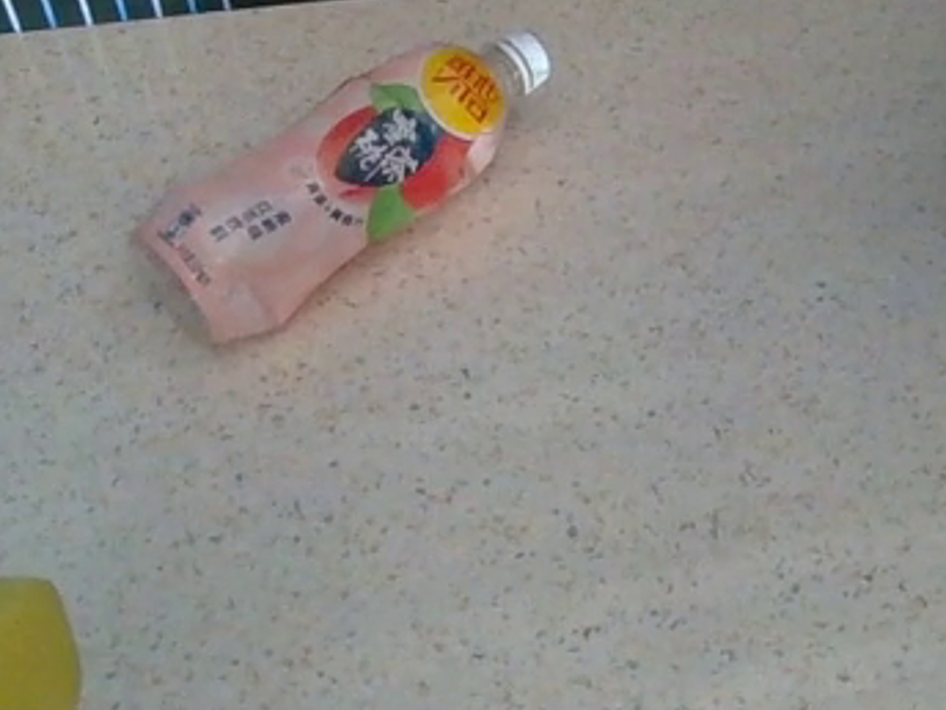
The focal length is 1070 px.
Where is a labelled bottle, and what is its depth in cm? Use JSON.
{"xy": [259, 232], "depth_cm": 42.7}
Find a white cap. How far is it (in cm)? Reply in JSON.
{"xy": [521, 48], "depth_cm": 51.4}
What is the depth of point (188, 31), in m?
0.585
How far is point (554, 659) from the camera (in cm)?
37.5
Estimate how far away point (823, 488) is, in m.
0.427
